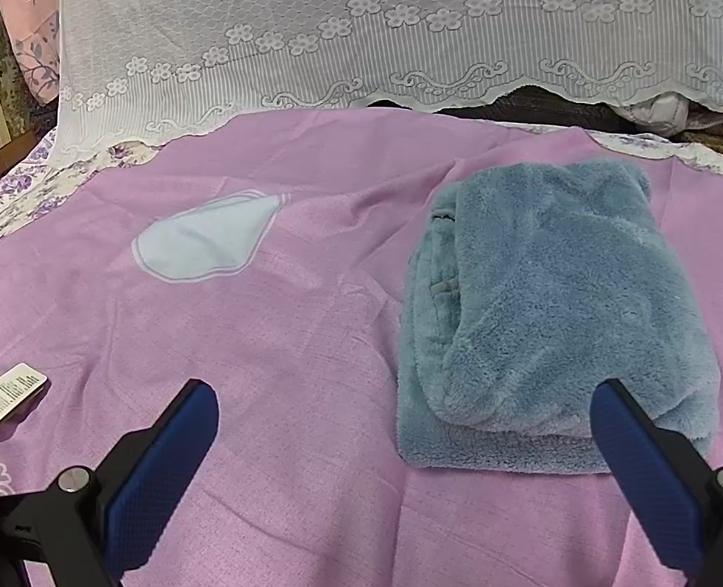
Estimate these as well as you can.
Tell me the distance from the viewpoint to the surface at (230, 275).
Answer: That's 0.38 metres.
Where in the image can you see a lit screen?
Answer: I can't tell, because I don't see any lit screen.
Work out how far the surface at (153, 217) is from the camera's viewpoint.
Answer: I'd say 0.48 metres.
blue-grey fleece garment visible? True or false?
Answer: True
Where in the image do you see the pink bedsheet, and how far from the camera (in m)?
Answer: (261, 321), 0.33 metres
